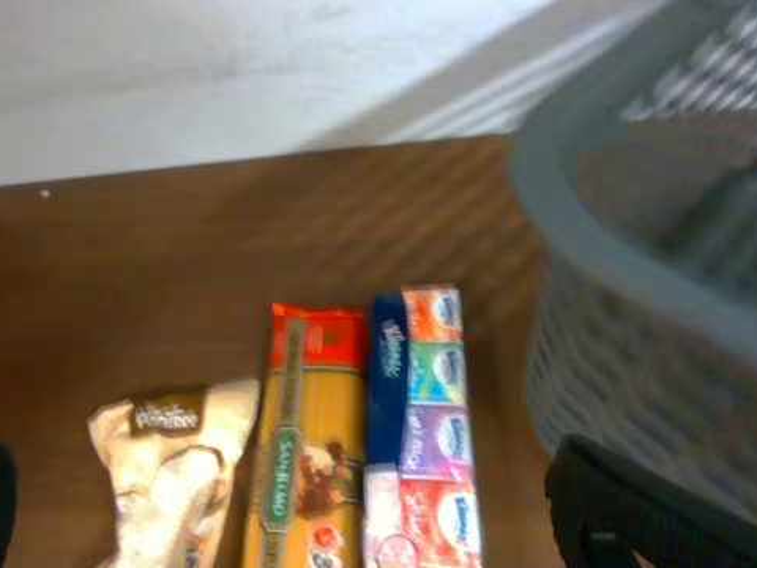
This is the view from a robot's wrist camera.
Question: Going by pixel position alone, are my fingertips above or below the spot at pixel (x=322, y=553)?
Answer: above

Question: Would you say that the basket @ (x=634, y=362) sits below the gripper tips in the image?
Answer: no

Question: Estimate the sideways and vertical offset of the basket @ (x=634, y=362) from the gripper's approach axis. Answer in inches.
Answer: right: 6 inches, down: 2 inches

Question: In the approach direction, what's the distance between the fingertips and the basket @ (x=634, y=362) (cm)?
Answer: 11 centimetres

